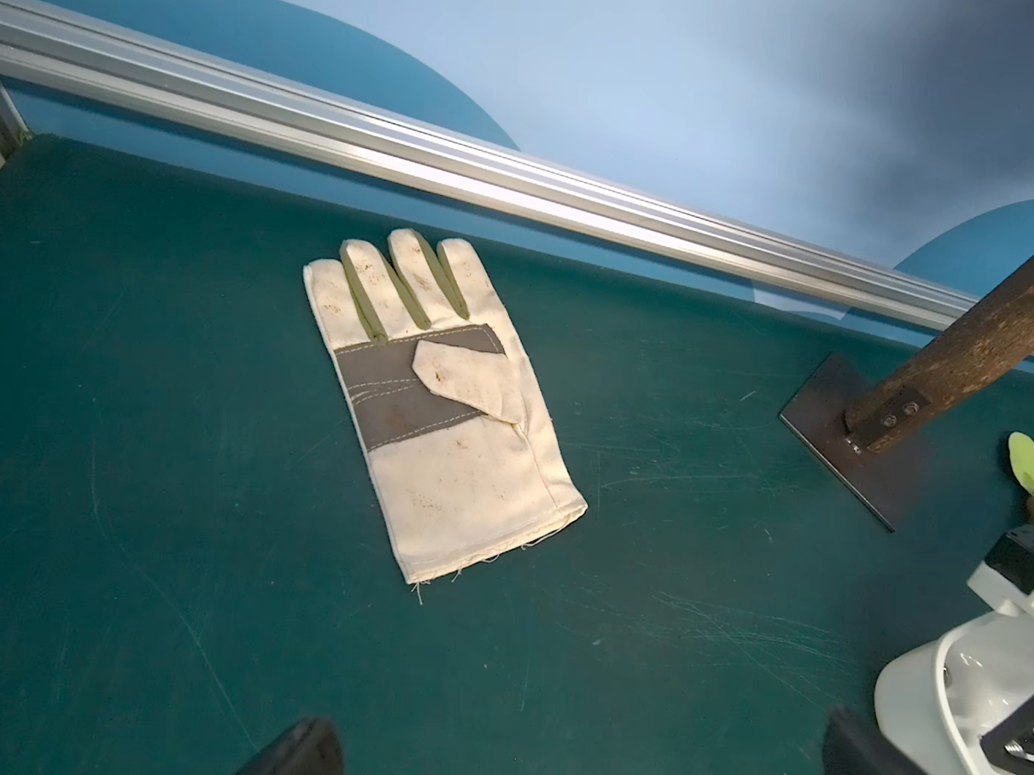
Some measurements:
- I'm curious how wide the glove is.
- 12.7 centimetres
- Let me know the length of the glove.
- 22.5 centimetres
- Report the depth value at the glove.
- 32.1 centimetres
